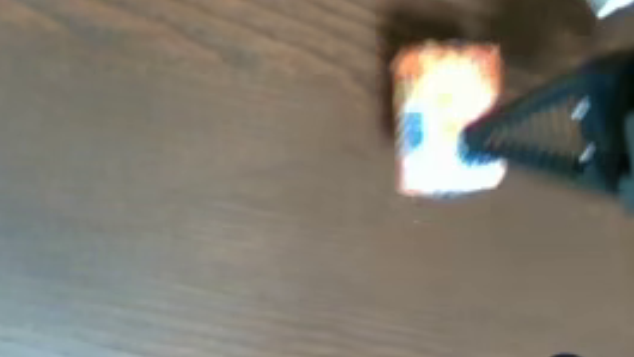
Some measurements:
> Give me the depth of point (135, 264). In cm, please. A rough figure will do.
approximately 42 cm
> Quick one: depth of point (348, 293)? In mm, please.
approximately 473 mm
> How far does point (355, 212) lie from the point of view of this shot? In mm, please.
approximately 470 mm
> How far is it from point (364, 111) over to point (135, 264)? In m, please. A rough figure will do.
approximately 0.16 m
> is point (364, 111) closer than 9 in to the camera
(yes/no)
no
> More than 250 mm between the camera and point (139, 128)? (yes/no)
yes
